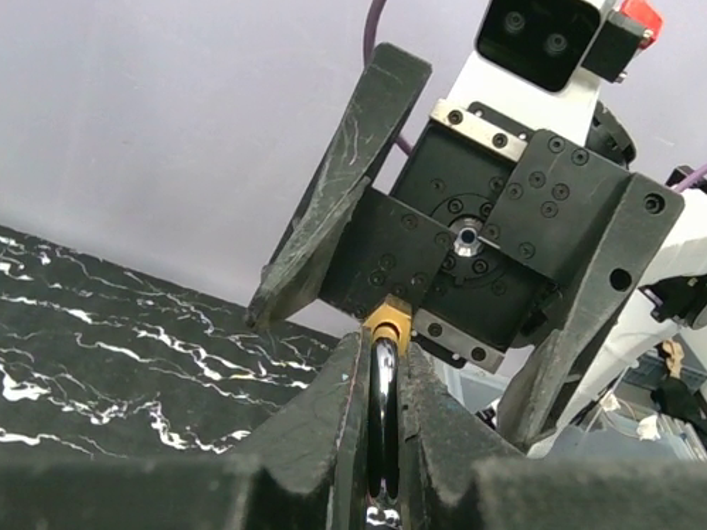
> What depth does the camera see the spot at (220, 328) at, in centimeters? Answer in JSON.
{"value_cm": 79.1}
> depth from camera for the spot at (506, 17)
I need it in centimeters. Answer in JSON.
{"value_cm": 23.3}
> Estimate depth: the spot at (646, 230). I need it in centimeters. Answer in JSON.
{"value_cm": 20.8}
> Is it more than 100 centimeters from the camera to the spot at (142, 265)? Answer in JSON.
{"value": false}
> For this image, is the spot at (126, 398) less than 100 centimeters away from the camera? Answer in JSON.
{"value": true}
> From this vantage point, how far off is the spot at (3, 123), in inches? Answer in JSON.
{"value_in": 29.7}
